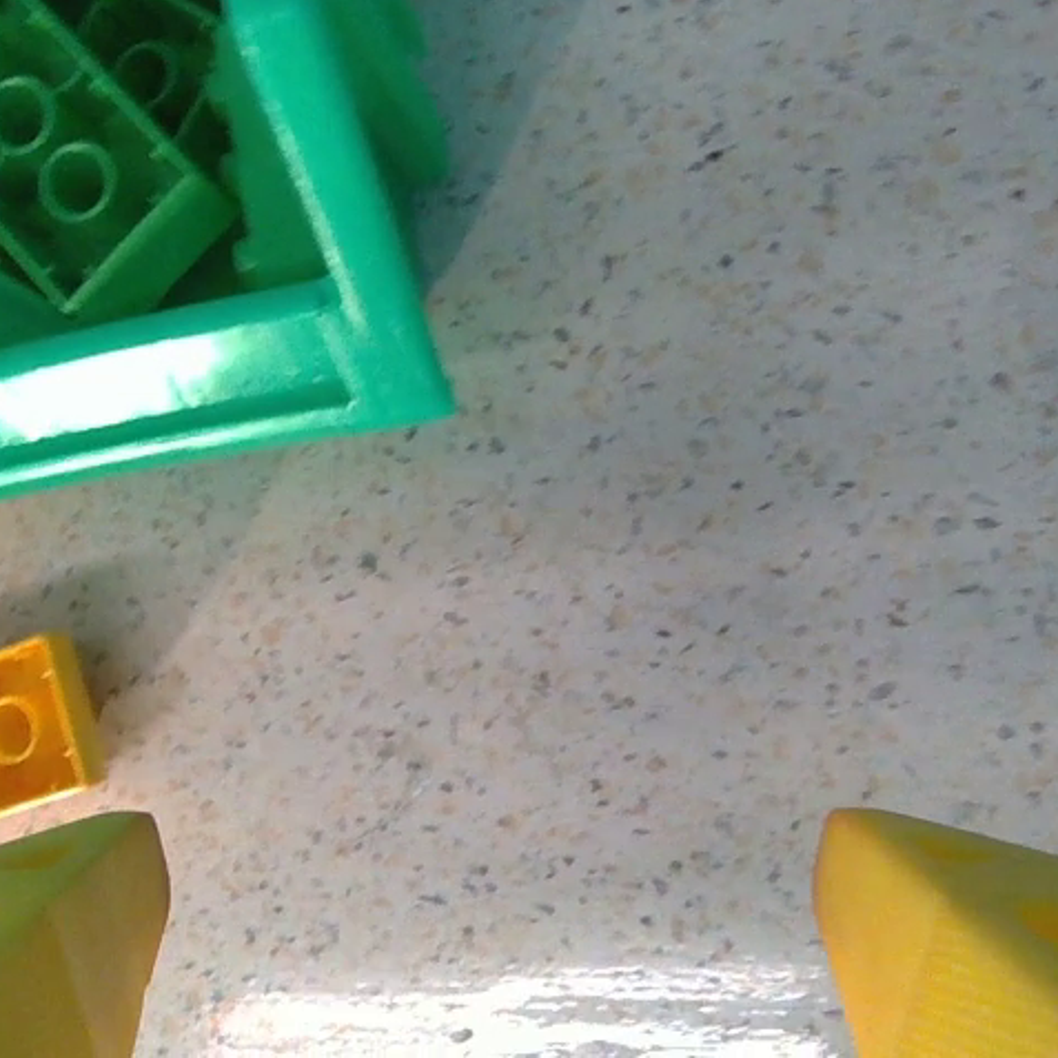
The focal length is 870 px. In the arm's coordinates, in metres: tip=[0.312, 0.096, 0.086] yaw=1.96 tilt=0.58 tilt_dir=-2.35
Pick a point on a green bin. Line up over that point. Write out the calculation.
Green bin: at (140, 393)
Going straight down, the gripper lands at: (584, 740)
Error right in the picture ~ -0.068 m
Error up in the picture ~ 0.063 m
Picture right, in the arm's axes = (cos(yaw), sin(yaw)) = (cos(1.96), sin(1.96)) = (-0.379, 0.925)
Picture up, in the arm's axes = (-sin(yaw), cos(yaw)) = (-0.925, -0.379)
Move = error right * picture right + error up * picture up = -0.068 * (-0.379, 0.925) + 0.063 * (-0.925, -0.379) = (-0.033, -0.087) m
New position = tip + move = (0.312, 0.096) + (-0.033, -0.087) = (0.279, 0.009) m
Length of the move = sqrt((-0.033)**2 + (-0.087)**2) = 0.093 m
Lined up to begin with (within 0.02 m)? 0.093 >= 0.02, so no
